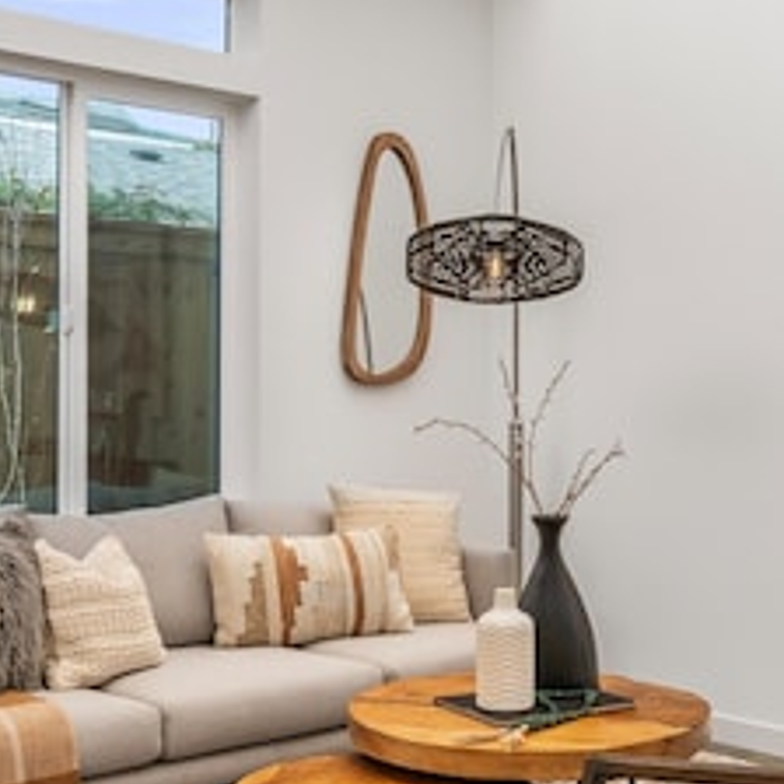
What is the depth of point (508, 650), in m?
3.086
